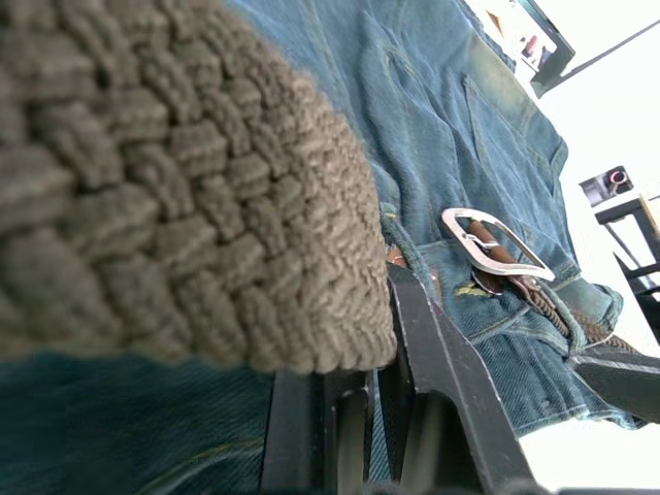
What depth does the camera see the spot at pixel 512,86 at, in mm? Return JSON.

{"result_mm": 411}

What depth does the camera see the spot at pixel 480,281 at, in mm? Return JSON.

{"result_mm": 162}

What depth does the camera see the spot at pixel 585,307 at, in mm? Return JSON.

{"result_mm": 280}

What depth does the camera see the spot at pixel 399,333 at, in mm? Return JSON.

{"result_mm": 68}

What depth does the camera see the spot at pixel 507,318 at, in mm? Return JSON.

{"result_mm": 164}

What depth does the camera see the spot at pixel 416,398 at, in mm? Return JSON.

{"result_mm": 60}

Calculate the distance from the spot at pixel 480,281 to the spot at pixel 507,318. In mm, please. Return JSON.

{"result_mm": 20}

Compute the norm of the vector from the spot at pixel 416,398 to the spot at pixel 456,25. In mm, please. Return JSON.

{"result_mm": 360}

